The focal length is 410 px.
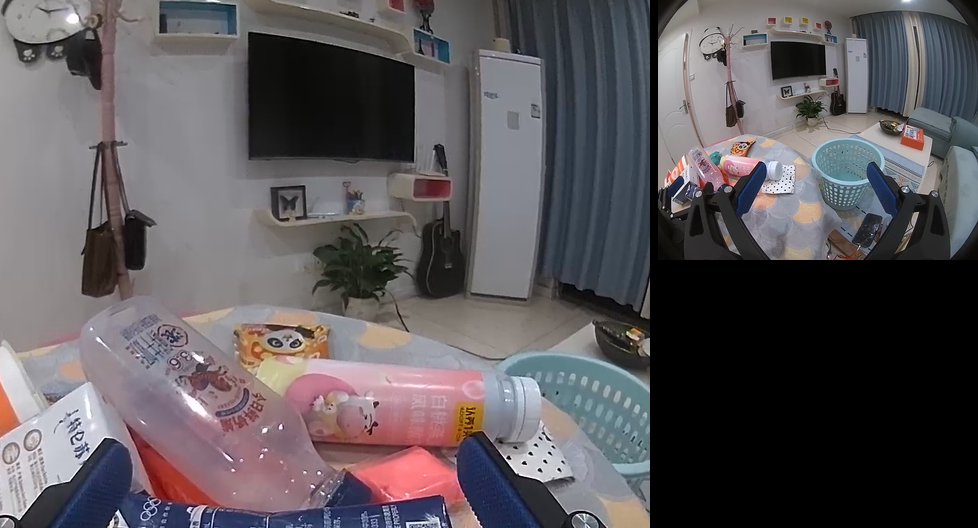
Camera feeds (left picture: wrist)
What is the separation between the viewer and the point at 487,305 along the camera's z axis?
253.7cm

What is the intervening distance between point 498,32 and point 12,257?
3.502 m

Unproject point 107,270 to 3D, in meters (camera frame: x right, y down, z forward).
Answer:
(-0.749, -0.001, 1.262)

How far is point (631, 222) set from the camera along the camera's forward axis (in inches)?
82.17

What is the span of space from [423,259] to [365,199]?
24.48 inches

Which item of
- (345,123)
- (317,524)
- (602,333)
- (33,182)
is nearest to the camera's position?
(317,524)

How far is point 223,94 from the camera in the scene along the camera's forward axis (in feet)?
5.496

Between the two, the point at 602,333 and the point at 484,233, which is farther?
the point at 484,233

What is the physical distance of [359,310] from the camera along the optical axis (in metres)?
2.081

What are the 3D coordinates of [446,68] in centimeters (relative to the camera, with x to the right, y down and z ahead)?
(83.5, -136.7, 246.6)

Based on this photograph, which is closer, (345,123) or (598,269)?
(345,123)

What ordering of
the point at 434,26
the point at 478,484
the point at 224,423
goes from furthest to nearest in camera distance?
the point at 434,26 > the point at 224,423 > the point at 478,484

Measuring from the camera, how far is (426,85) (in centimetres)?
239.4

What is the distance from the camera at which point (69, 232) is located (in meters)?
1.393

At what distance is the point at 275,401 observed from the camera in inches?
6.95

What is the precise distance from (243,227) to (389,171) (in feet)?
3.198

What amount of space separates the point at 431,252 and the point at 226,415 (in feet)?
8.289

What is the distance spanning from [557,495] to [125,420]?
23.9cm

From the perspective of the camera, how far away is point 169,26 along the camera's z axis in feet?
4.707

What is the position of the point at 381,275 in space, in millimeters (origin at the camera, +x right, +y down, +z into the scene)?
(289, 53, 2046)

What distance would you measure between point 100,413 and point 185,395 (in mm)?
39

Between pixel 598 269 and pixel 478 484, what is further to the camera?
pixel 598 269

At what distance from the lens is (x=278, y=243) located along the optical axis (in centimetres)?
198.8
